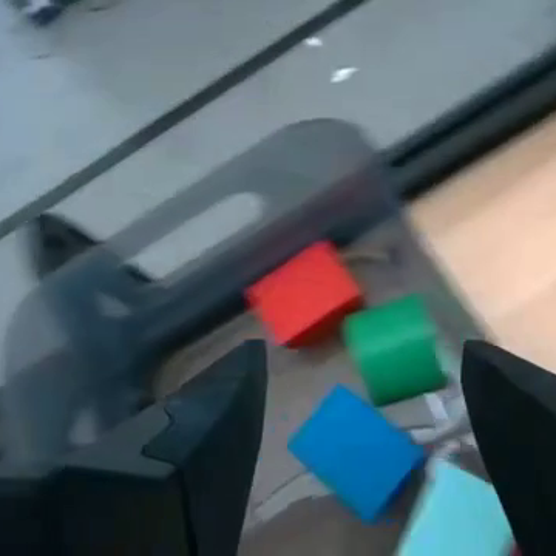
true width of the light blue block at (359, 453)	0.04 m.
the red block at (303, 298) est. width	0.04 m.
